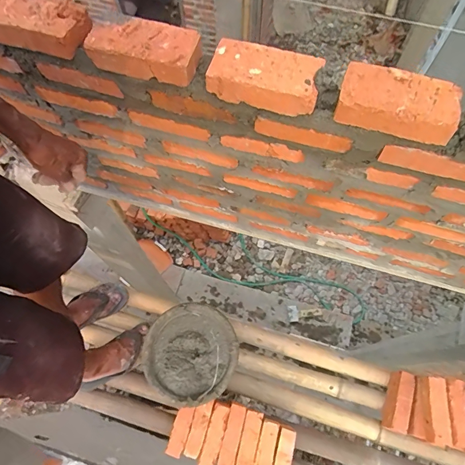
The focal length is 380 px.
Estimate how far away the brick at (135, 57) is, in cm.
57.0
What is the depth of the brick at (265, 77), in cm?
54.9
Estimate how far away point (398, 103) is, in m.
0.50
